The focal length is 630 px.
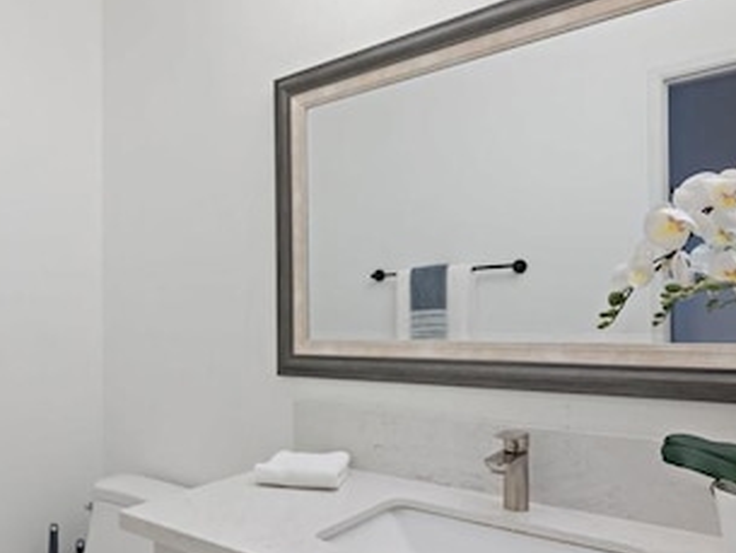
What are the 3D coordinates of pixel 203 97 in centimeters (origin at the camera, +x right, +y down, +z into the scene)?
(-50, -53, 185)

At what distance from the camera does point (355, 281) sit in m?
1.56

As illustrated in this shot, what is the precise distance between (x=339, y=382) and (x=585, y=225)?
65cm

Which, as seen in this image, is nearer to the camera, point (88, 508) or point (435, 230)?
point (435, 230)

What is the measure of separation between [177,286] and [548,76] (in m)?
1.14

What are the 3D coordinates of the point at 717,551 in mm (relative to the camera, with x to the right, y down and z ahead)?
(520, 430, 1070)

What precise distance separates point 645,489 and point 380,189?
821mm

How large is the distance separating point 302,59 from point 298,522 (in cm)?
116

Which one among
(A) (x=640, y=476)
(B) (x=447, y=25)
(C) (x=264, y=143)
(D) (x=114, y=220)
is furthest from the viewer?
(D) (x=114, y=220)

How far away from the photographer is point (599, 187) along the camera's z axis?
4.29ft

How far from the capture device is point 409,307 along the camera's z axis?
4.90 feet

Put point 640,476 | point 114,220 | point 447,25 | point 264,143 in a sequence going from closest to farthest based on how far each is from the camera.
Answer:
point 640,476, point 447,25, point 264,143, point 114,220

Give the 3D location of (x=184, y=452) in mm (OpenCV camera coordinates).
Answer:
(-567, 539, 1808)

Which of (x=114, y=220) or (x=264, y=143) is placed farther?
(x=114, y=220)

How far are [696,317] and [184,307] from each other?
1282 millimetres

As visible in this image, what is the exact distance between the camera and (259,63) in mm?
1747

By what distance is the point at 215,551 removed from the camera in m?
0.97

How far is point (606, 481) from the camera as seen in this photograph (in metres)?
1.23

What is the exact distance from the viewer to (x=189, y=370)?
71.8 inches

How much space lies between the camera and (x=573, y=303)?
51.8 inches

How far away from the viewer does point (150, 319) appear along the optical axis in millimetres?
1930

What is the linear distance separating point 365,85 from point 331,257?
0.41m

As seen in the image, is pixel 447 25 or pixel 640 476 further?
pixel 447 25
